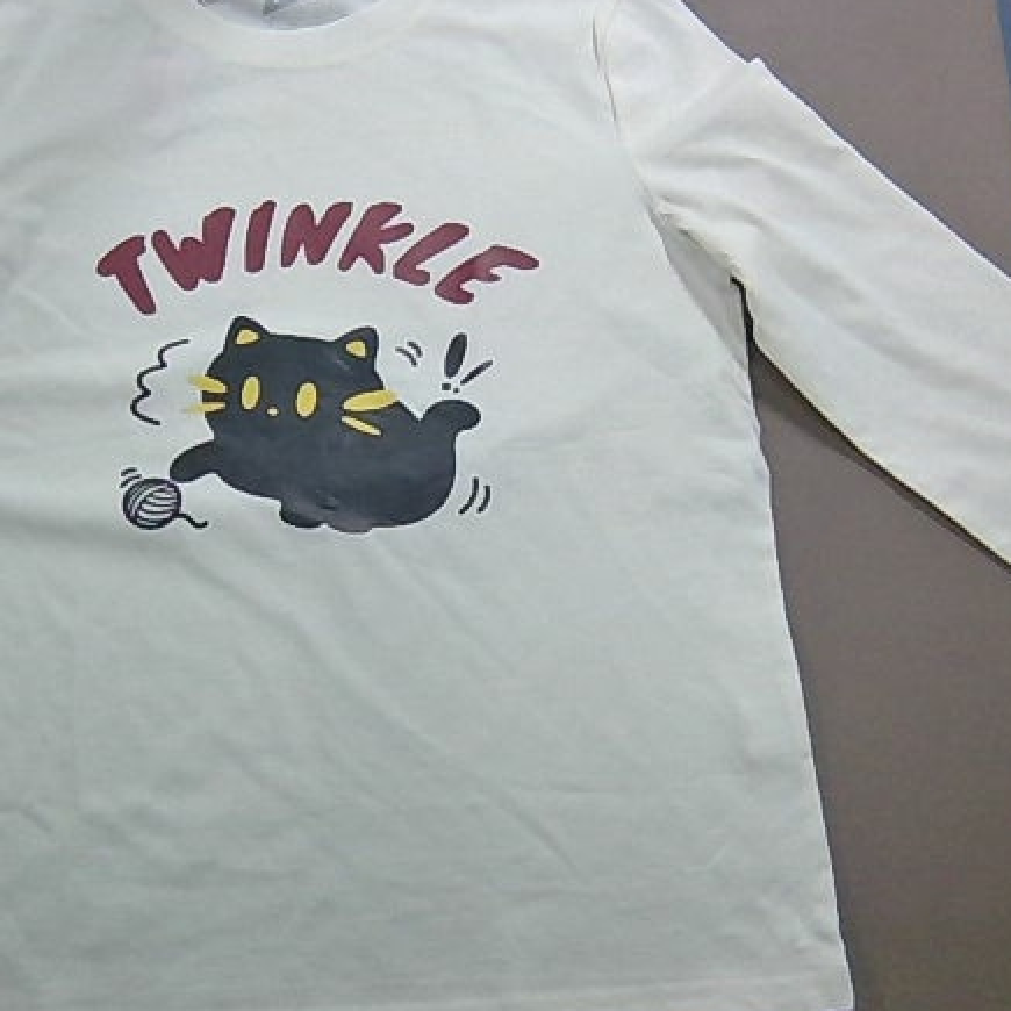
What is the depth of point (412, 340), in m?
0.896
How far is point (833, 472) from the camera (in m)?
0.875
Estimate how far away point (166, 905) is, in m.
0.789
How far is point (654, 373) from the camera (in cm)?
88.8
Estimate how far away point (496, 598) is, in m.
0.847
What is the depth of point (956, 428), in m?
0.880
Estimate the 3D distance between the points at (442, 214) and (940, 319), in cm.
28.3
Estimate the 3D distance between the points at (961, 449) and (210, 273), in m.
0.422
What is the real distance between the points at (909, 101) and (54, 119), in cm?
50.2
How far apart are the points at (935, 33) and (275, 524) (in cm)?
50.4
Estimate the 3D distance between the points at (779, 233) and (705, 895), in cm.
36.9
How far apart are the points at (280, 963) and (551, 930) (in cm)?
13.2
